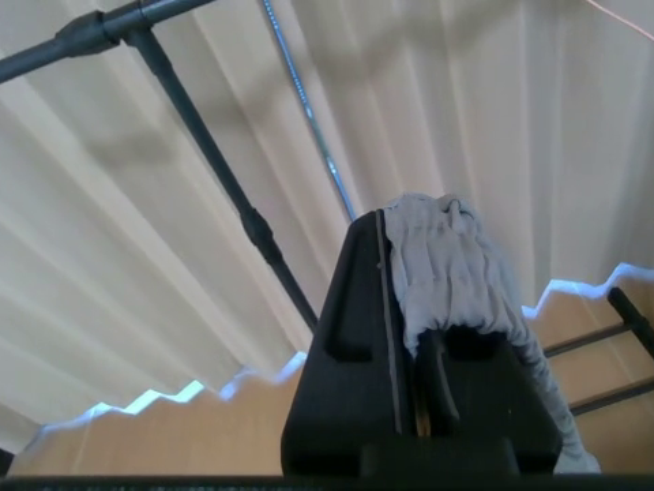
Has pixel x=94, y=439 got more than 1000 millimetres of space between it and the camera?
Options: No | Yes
Yes

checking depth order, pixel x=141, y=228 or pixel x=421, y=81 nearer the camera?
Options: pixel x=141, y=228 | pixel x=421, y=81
pixel x=421, y=81

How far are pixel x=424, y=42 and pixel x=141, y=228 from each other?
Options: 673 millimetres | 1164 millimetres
673 millimetres

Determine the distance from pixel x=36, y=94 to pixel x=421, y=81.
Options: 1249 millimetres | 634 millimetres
634 millimetres

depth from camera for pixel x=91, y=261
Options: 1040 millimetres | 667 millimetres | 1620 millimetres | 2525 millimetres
1040 millimetres

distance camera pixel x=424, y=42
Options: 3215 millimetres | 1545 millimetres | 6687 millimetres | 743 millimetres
743 millimetres

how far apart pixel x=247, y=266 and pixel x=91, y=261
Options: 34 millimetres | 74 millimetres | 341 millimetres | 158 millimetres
341 millimetres

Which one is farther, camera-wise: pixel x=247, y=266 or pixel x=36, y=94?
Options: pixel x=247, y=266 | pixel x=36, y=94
pixel x=247, y=266

